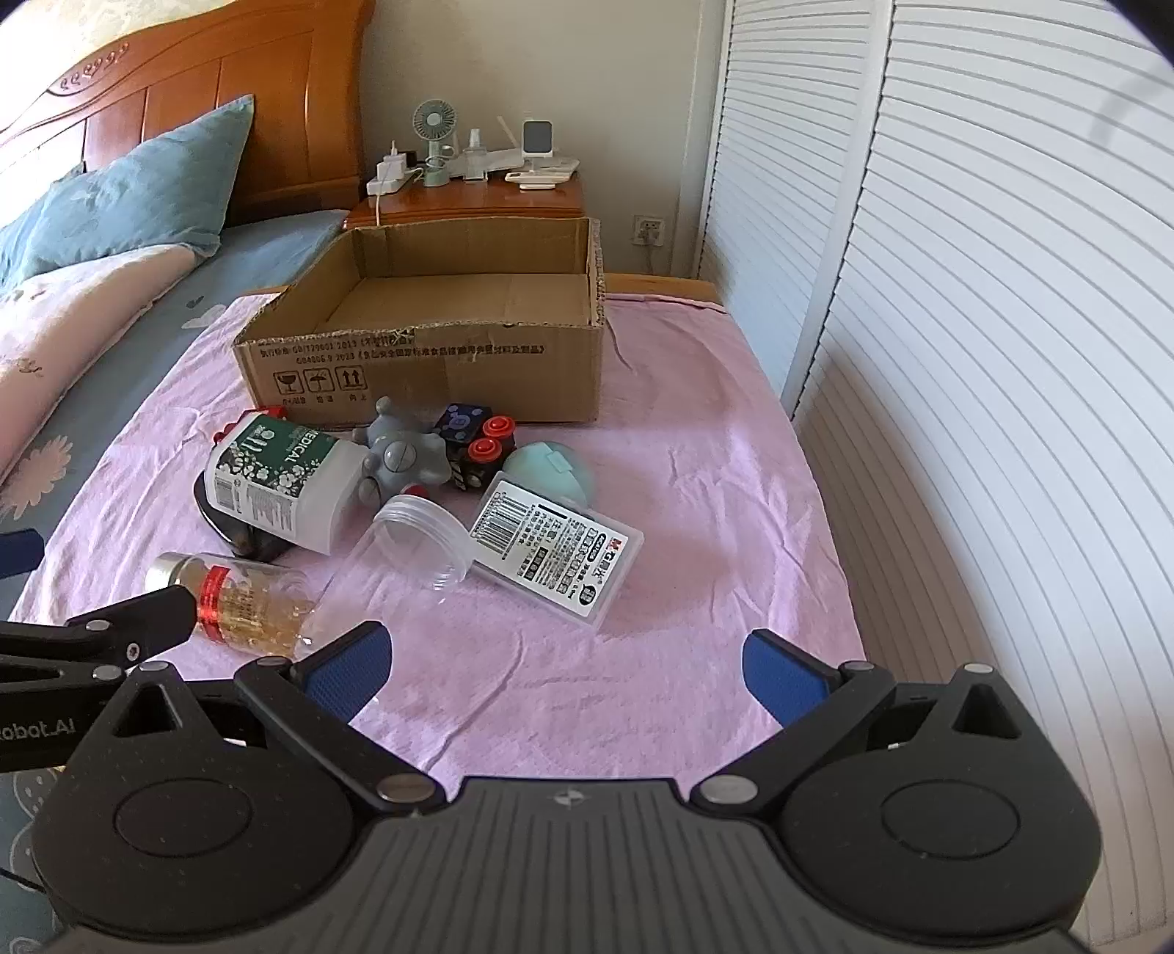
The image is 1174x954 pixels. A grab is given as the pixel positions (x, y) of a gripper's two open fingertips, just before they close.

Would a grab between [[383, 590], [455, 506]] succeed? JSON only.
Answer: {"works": true}

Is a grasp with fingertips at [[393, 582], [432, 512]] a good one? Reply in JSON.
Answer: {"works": true}

